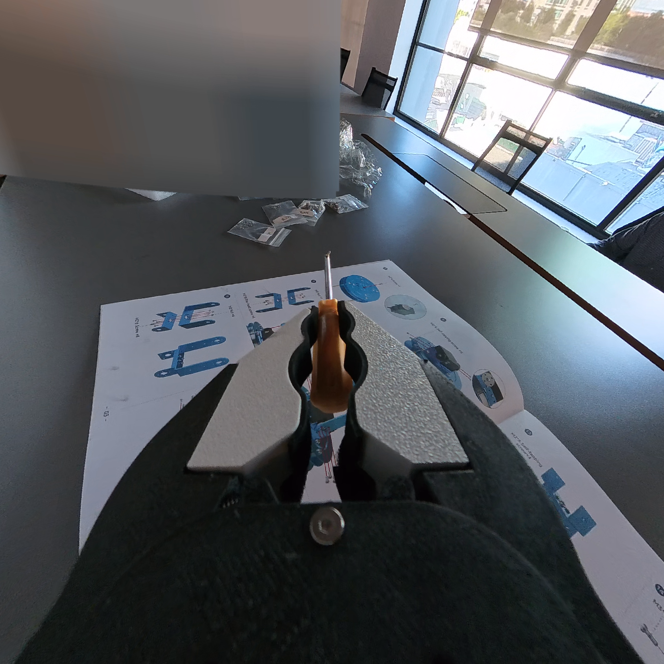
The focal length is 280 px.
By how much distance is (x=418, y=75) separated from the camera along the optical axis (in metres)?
4.153

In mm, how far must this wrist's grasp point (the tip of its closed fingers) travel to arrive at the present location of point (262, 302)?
117

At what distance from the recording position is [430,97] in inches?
160.39

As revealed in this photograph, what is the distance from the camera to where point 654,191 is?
2.338m

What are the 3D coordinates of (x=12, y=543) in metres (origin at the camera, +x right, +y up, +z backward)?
(-0.148, -0.098, -0.129)

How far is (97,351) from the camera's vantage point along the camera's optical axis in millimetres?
198

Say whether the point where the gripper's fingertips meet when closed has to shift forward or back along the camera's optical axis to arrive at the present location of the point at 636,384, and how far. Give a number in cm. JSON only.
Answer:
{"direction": "forward", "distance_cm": 11.2}

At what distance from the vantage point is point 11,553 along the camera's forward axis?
127 millimetres

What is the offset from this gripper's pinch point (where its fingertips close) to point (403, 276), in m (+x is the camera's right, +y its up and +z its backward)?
(0.082, 0.049, -0.160)

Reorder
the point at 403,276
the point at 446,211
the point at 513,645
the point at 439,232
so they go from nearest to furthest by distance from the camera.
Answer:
1. the point at 513,645
2. the point at 403,276
3. the point at 439,232
4. the point at 446,211

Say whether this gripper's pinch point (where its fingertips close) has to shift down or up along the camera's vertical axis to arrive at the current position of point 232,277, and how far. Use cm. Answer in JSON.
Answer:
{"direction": "up", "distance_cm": 3.9}

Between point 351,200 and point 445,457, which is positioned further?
point 351,200

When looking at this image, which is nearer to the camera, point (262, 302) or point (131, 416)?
point (131, 416)

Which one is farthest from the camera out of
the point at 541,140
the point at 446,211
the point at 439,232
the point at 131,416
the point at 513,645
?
the point at 541,140

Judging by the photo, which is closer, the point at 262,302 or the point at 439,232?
the point at 262,302

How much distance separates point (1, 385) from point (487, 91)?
4.776m

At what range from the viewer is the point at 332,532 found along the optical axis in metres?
0.053

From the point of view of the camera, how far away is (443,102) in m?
3.901

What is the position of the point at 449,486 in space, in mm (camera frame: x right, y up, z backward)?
(25, -33, -60)

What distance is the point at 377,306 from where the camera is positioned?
26.7cm

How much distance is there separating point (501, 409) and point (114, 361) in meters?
0.283

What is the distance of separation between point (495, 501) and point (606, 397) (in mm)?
284

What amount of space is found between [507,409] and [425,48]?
5.650 meters

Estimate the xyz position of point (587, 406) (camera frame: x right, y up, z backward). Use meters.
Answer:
(0.218, -0.064, -0.237)

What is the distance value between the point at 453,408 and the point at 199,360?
17.8cm

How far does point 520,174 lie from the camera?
2163mm

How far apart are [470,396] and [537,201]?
3.876 meters
